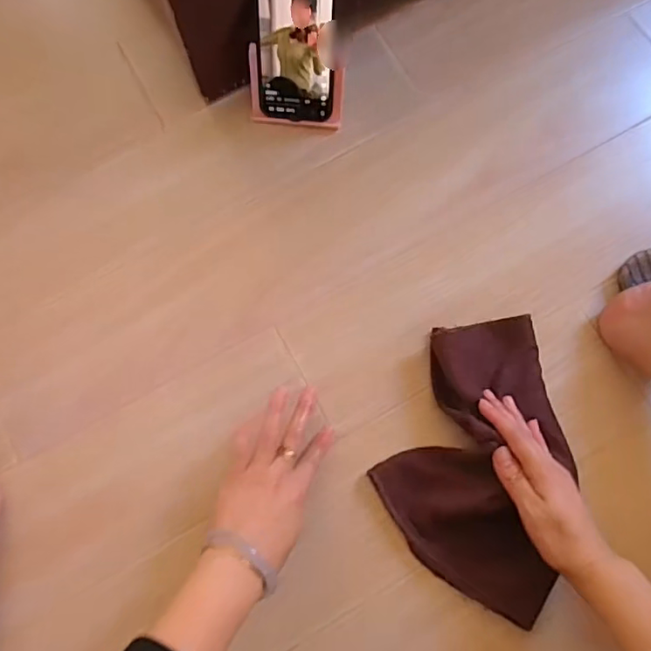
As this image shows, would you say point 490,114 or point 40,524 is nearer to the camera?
point 40,524

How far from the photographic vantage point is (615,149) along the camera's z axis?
605mm

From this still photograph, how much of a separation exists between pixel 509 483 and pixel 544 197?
1.010 ft

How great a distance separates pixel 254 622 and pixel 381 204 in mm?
413

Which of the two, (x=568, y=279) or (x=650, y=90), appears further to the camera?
(x=650, y=90)

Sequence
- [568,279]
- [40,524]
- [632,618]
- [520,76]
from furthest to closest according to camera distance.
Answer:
[520,76] > [568,279] > [40,524] > [632,618]

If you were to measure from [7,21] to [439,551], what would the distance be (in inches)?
29.44

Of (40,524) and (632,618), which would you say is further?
(40,524)

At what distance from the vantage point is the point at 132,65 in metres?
0.627

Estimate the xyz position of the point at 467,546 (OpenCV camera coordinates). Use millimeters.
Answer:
(120, 187, 473)

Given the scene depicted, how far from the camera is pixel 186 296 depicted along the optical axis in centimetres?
55.0

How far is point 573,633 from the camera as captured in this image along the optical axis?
1.574 ft

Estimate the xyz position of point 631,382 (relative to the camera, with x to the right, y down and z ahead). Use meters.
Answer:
(0.296, 0.054, 0.530)

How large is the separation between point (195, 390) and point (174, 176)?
230mm

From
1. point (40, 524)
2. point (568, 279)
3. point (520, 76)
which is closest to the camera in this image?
point (40, 524)

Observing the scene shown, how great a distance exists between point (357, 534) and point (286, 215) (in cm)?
32.0

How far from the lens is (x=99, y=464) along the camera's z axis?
520 millimetres

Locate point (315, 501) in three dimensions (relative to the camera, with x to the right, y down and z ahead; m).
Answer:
(-0.008, 0.159, 0.509)

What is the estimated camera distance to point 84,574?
49.6 cm

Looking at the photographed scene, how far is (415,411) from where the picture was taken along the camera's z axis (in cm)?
53.2

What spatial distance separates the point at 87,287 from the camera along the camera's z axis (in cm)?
55.4

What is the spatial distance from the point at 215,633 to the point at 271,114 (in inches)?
19.12

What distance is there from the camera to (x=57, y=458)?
1.703ft
